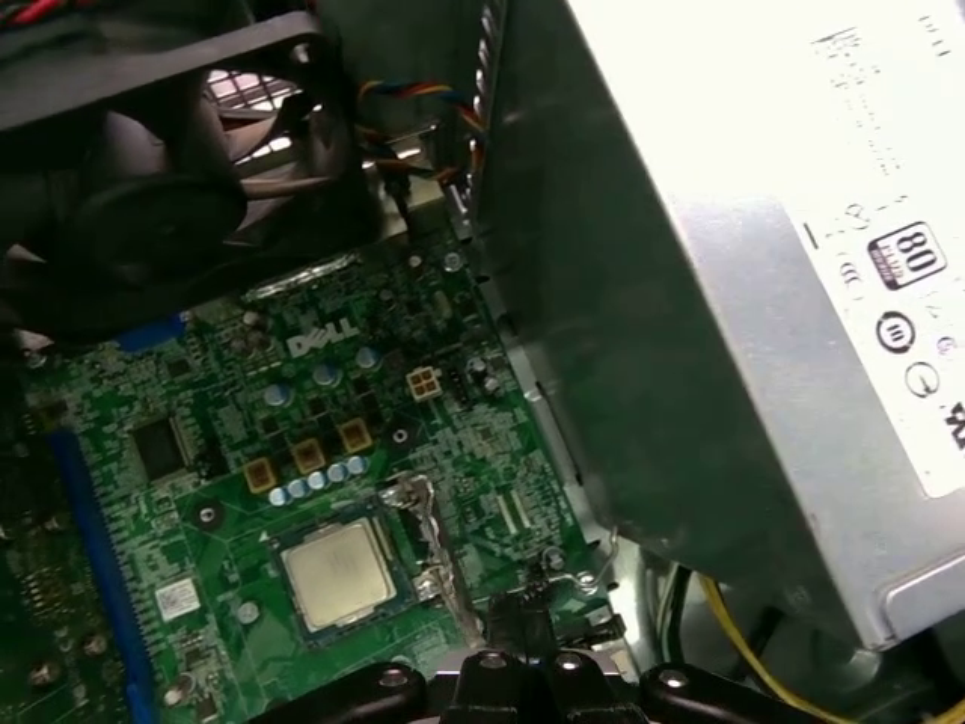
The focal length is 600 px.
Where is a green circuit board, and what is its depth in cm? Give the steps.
Position in the image: (367, 365)
Edges: (121, 564), (524, 399)
Span in the image = √((524 - 121)² + (564 - 399)²) = 435 px
Real span ≈ 15.8 cm
Depth = focal length · real span / span in the image = 600 · 15.8 / 435 = 21.8 cm
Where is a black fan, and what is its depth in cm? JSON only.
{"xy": [136, 219], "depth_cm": 12.5}
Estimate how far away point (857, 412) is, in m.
0.091
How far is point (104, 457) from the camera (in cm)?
21.7
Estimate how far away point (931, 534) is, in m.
0.089
